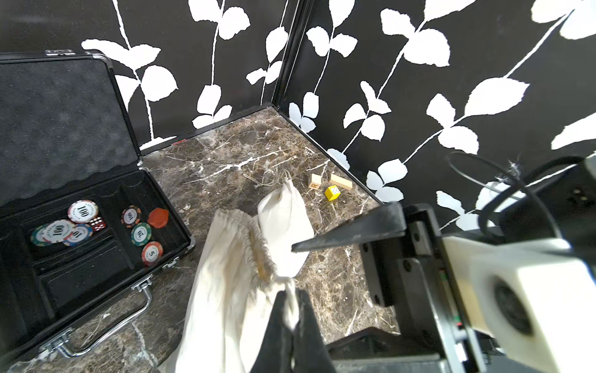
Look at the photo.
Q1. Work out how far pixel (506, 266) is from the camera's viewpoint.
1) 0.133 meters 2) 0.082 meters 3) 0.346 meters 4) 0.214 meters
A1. 2

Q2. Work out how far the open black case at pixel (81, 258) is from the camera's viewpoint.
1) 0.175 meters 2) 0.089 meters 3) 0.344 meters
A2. 3

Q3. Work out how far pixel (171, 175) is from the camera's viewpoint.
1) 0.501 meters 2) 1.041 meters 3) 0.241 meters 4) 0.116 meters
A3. 1

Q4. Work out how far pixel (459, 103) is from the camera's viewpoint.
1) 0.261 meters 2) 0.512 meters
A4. 2

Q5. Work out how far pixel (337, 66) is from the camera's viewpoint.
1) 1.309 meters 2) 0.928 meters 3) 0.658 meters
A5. 3

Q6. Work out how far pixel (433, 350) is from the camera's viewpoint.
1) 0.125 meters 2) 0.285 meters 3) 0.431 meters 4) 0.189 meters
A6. 1

